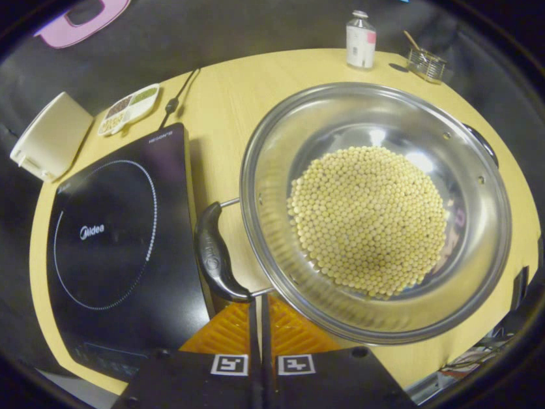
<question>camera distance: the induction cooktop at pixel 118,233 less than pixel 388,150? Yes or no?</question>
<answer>Yes.</answer>
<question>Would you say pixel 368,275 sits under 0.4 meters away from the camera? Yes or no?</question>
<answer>Yes.</answer>
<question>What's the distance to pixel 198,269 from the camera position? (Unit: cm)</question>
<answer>About 15.3 centimeters.</answer>
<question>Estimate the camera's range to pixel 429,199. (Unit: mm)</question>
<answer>About 200 millimeters.</answer>
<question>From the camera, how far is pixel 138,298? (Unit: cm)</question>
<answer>About 13.8 centimeters.</answer>
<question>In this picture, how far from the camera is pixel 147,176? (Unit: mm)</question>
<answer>About 192 millimeters.</answer>
